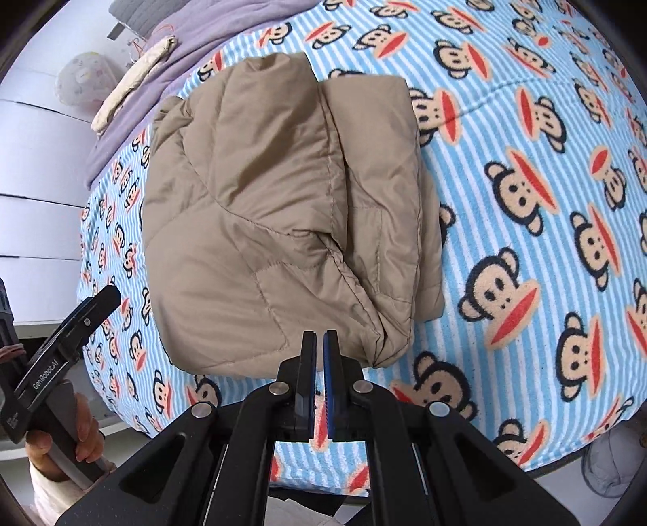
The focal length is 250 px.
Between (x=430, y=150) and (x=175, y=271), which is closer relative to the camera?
(x=175, y=271)

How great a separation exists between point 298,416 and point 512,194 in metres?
0.256

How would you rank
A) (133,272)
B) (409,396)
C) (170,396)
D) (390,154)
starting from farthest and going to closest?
1. (133,272)
2. (170,396)
3. (409,396)
4. (390,154)

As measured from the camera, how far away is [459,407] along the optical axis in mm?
173

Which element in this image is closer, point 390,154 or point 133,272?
point 390,154

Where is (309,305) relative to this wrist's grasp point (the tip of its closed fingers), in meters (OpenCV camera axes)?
(-0.006, -0.017, 0.036)

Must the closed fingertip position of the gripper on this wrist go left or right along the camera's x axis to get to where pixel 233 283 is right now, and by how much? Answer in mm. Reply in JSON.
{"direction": "left", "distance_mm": 58}

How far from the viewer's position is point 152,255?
19.8 centimetres

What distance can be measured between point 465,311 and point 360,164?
15.1 centimetres

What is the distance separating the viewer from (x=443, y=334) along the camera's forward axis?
0.637 ft

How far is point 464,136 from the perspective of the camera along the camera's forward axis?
0.191 metres

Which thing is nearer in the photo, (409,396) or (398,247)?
(398,247)

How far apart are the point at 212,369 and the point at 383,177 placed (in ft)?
0.619

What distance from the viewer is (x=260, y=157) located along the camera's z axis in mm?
149

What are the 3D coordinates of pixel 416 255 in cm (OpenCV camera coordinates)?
(6.2, -1.3, 14.6)

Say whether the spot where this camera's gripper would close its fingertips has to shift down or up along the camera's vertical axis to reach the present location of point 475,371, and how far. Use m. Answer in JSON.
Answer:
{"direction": "down", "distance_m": 0.048}

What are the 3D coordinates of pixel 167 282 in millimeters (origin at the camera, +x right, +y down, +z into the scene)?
(-124, 5, 179)

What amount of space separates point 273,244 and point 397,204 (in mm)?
83

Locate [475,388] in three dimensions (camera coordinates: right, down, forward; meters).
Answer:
(0.141, 0.099, 0.172)

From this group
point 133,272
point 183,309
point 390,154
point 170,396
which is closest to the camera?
point 390,154

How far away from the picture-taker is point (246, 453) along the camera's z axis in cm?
4.6

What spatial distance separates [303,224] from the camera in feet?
0.466

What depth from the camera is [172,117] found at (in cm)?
20.2

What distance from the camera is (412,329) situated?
146 mm

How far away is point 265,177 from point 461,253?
17.6 centimetres

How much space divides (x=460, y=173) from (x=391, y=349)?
0.589ft

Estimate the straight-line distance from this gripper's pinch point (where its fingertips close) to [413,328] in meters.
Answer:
0.062
